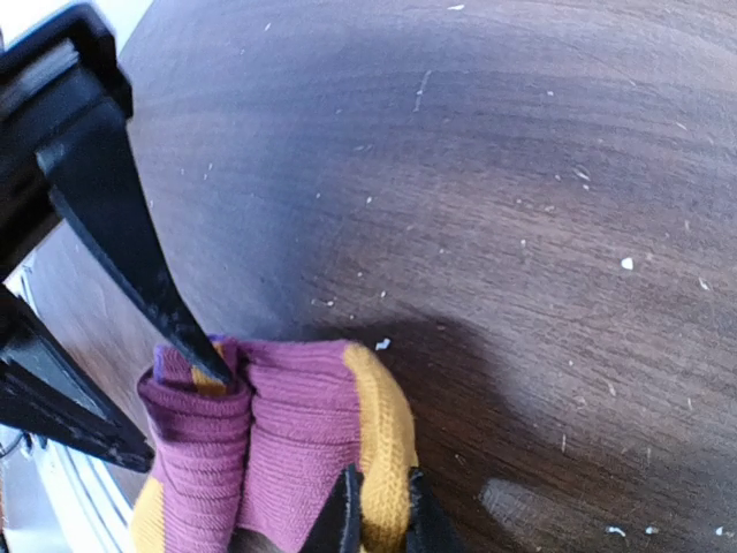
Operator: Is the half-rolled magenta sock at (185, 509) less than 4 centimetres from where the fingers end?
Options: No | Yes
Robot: No
